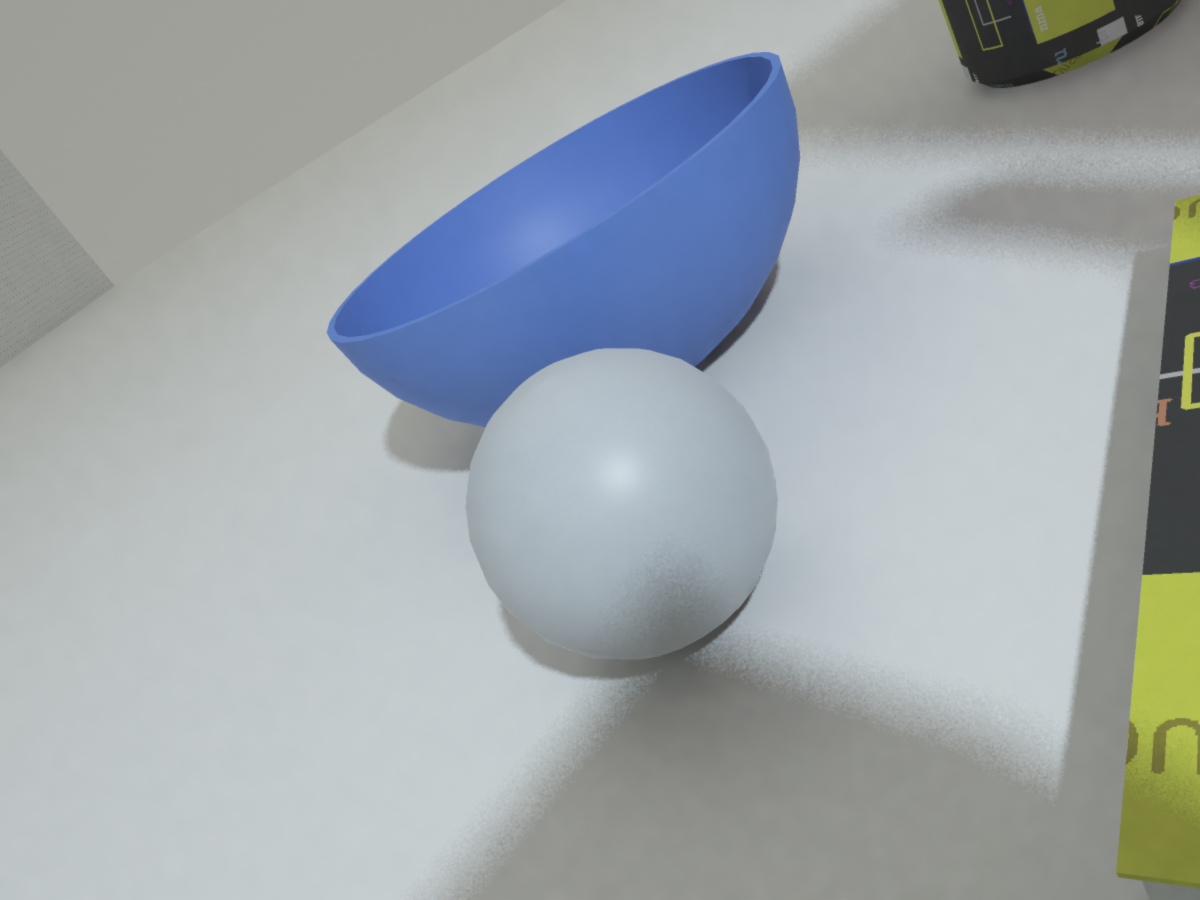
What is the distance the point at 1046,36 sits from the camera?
1.181ft

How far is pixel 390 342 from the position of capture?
0.280 meters

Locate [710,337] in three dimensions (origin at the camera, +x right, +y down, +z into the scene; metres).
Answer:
(0.035, -0.036, 0.300)

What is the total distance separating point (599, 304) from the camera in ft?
0.860

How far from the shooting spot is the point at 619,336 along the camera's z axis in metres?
0.272

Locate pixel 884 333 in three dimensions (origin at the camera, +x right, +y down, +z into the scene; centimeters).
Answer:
(8.3, -3.4, 27.8)

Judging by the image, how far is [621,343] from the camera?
0.901 feet

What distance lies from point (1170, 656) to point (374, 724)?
18.8cm

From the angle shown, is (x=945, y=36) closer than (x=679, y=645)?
No

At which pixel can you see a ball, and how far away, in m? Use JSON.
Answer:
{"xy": [621, 503], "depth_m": 0.172}

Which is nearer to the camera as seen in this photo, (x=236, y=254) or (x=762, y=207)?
(x=762, y=207)

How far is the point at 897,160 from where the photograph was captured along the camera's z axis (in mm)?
389

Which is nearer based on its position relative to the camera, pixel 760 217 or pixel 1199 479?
pixel 1199 479

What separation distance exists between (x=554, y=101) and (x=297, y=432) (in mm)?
815

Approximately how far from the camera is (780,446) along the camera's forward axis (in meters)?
0.257

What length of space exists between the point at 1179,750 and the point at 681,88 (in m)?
0.319

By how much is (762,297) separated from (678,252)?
91 millimetres

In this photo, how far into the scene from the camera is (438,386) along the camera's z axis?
0.948 feet
